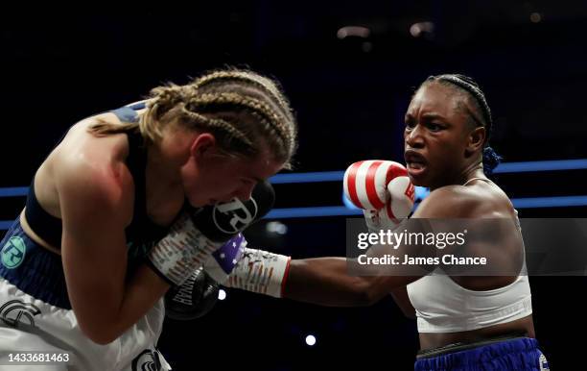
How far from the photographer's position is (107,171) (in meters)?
1.56

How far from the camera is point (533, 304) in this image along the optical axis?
401cm

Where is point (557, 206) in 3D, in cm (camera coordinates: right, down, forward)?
(132, 10, 397)

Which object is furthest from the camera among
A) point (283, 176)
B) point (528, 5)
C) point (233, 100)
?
point (528, 5)

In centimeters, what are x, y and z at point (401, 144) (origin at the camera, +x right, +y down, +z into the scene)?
(60, -22, 440)

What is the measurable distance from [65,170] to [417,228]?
931mm

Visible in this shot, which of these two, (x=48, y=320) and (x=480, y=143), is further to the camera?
(x=480, y=143)

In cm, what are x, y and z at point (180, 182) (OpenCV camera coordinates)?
(-24, -1, 170)

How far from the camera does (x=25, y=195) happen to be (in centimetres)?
435

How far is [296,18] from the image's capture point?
5.35 meters

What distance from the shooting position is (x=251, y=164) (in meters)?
1.65

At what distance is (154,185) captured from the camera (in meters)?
1.69

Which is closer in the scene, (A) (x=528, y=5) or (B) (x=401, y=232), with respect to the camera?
(B) (x=401, y=232)

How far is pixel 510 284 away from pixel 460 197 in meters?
0.28

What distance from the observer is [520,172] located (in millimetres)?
4074

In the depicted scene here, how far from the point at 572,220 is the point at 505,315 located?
1872 millimetres

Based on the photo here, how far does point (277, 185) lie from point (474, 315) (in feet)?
7.73

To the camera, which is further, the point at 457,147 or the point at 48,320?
the point at 457,147

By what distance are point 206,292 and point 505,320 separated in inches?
30.7

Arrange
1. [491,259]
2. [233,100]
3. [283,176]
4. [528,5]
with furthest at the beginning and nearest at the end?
[528,5] > [283,176] > [491,259] > [233,100]

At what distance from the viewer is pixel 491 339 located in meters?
2.06

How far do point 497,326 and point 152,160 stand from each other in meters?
1.01

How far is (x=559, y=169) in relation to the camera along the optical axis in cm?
403
